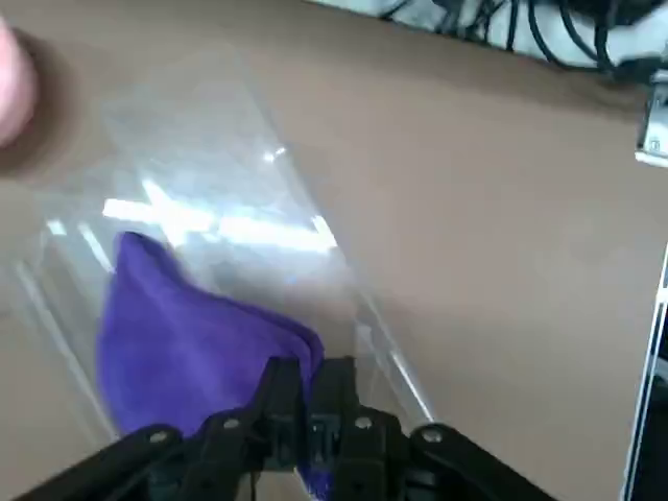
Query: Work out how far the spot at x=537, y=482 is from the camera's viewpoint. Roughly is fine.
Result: 0.37 m.
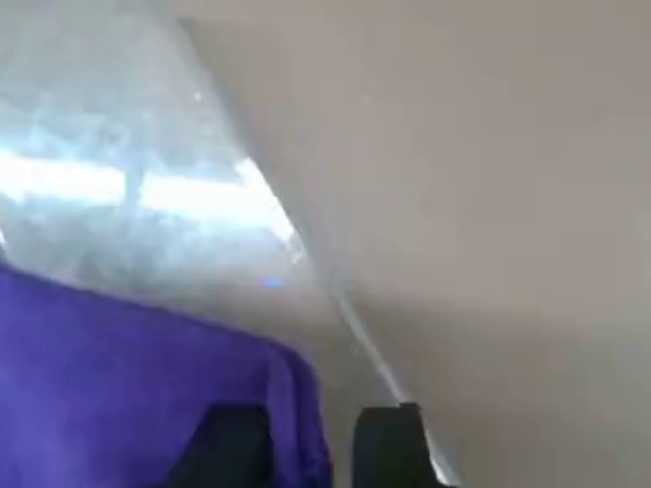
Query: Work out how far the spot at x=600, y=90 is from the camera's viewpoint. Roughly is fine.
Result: 0.34 m.
